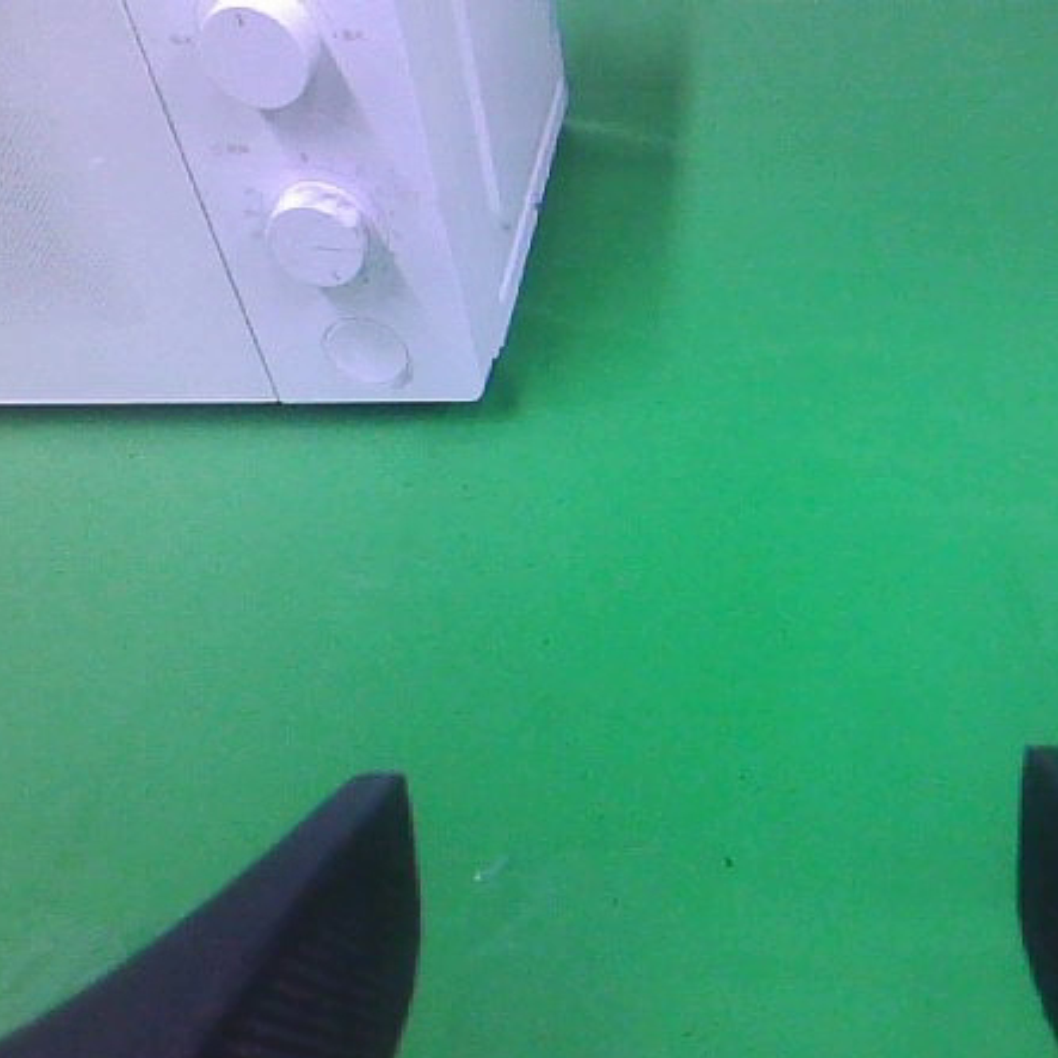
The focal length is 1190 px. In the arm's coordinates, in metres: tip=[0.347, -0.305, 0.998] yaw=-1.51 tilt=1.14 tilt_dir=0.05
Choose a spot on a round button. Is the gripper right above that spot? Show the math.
Round button: pixel (256, 46)
Spot straight below the gripper: below the image
Offset right in the image ≈ -0.141 m
Offset up in the image ≈ 0.332 m
Image right, in the arm's axes = (cos(yaw), sin(yaw)) = (cos(-1.51), sin(-1.51)) = (0.061, -0.998)
Image up, in the arm's axes = (-sin(yaw), cos(yaw)) = (0.998, 0.061)
Move = offset right × image right + offset up × image up = -0.141 × (0.061, -0.998) + 0.332 × (0.998, 0.061) = (0.323, 0.161) m
New position = tip + move = (0.347, -0.305) + (0.323, 0.161) = (0.670, -0.144) m
Distance to move = √(0.323² + 0.161²) = 0.361 m
Lined up (within 0.02 m)? 0.361 ≥ 0.02, so no
